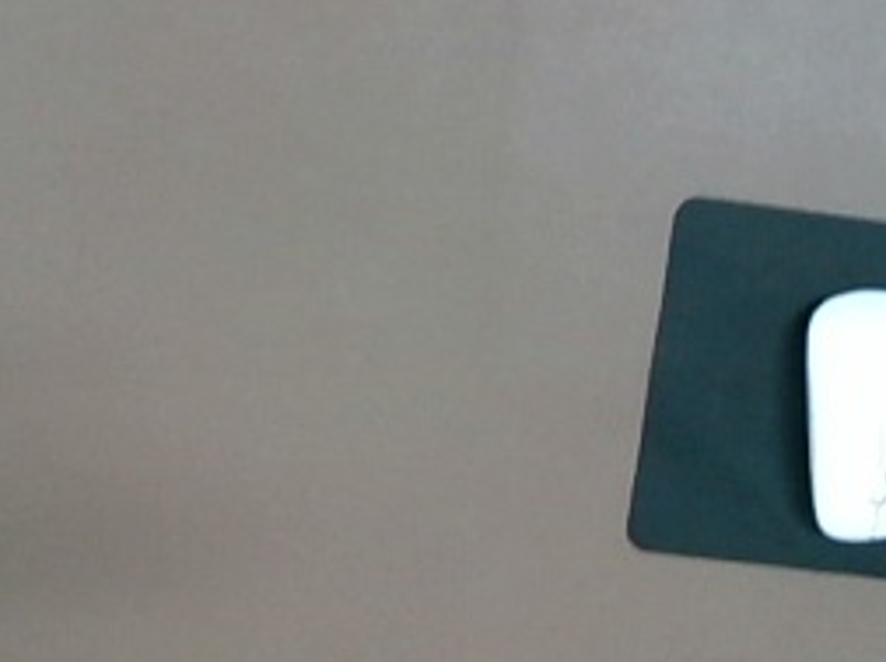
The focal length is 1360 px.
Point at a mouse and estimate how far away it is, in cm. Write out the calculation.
Position in the image: (870, 341)
Opposite edges: (873, 288), (873, 541)
Apparent size = 541 - 288 = 253 px
Real size ≈ 11.2 cm
Distance from the camera = focal length * real size / apparent size = 1360 * 11.2 / 253 = 60.2 cm
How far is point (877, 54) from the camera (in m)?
0.60
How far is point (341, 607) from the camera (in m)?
0.61
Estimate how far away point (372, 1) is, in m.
0.58
